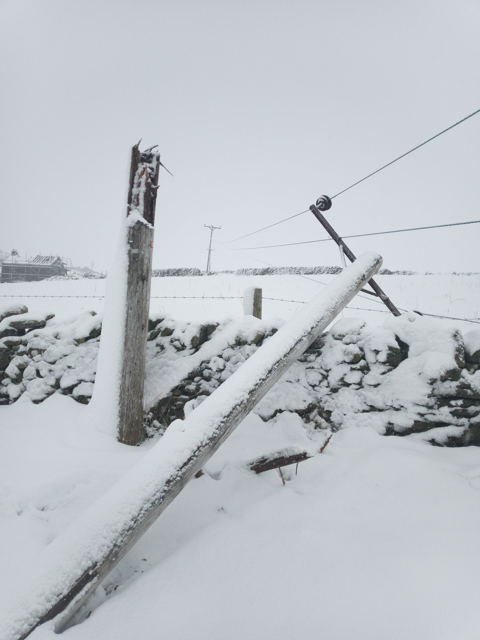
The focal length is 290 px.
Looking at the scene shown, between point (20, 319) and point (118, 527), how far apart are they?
307 cm

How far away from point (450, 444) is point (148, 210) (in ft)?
11.5

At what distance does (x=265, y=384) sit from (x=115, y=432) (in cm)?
155

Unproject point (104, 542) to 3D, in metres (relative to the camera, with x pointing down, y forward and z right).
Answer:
(1.04, 1.33, -0.63)

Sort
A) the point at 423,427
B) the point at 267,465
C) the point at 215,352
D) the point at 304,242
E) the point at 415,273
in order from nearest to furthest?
the point at 267,465 < the point at 423,427 < the point at 215,352 < the point at 304,242 < the point at 415,273

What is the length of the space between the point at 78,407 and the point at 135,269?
1627 mm

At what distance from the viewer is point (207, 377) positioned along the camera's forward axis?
10.4 feet

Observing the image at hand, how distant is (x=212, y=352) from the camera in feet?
10.4

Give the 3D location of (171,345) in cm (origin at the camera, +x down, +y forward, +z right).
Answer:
(30, 328, -79)

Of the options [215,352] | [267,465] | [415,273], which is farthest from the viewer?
[415,273]

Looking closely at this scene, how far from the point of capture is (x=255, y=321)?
332 centimetres

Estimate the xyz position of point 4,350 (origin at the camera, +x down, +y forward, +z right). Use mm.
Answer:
(351, 3328, -2746)

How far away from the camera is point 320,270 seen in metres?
16.4

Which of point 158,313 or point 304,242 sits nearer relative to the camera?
point 158,313

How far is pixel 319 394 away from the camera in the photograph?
9.65 feet

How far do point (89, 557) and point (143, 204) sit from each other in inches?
106

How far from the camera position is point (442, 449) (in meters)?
2.42

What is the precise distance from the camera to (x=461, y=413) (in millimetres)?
2486

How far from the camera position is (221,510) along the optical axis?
193 centimetres

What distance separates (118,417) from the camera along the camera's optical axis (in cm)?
265

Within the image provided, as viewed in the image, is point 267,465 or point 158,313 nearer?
point 267,465

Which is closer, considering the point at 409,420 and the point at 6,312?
the point at 409,420

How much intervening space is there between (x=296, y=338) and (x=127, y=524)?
65.2 inches
